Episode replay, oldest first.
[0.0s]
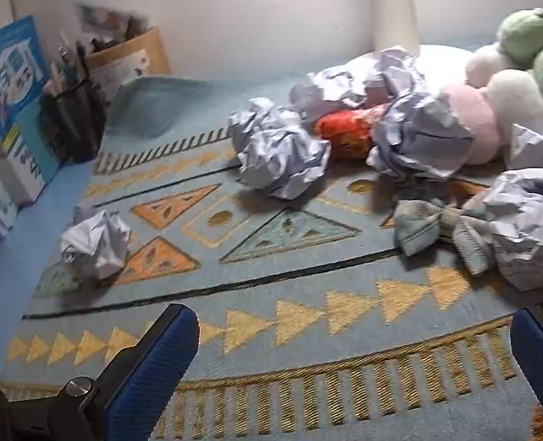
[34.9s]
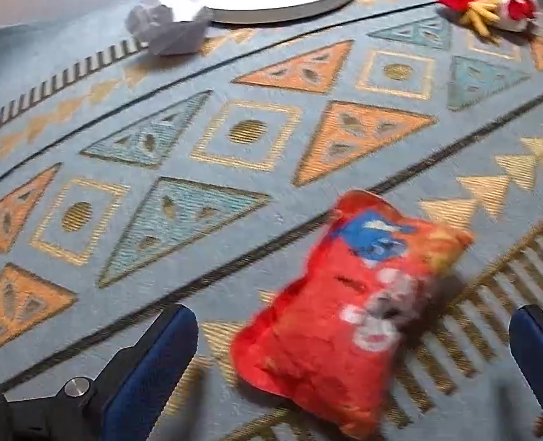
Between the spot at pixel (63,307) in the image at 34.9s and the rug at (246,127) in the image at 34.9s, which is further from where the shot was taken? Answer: rug at (246,127) in the image at 34.9s
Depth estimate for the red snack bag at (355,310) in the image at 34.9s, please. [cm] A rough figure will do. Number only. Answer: 11
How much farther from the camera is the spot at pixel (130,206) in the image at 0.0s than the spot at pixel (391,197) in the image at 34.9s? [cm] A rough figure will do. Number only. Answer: 15
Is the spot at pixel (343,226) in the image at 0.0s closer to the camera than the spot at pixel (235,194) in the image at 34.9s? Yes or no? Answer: no
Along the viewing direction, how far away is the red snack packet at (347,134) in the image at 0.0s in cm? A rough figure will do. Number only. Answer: 24
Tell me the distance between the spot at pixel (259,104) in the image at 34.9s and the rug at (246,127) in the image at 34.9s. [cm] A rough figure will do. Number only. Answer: 2
